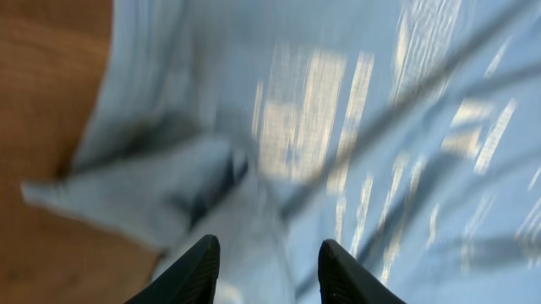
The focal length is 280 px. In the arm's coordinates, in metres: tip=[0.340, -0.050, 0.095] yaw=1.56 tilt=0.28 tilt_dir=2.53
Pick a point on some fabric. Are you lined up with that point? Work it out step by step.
Fabric: at (307, 122)
Spot straight below the gripper: (246, 167)
Error right in the image ≈ 0.043 m
Error up in the image ≈ 0.032 m
Image right, in the arm's axes = (cos(yaw), sin(yaw)) = (cos(1.56), sin(1.56)) = (0.011, 1.000)
Image up, in the arm's axes = (-sin(yaw), cos(yaw)) = (-1.000, 0.011)
Move = error right * image right + error up * image up = 0.043 * (0.011, 1.000) + 0.032 * (-1.000, 0.011) = (-0.032, 0.043) m
New position = tip + move = (0.340, -0.050) + (-0.032, 0.043) = (0.308, -0.007) m
Length of the move = sqrt((-0.032)^2 + 0.043^2) = 0.054 m
Lined up (within 0.02 m)? 0.054 >= 0.02, so no
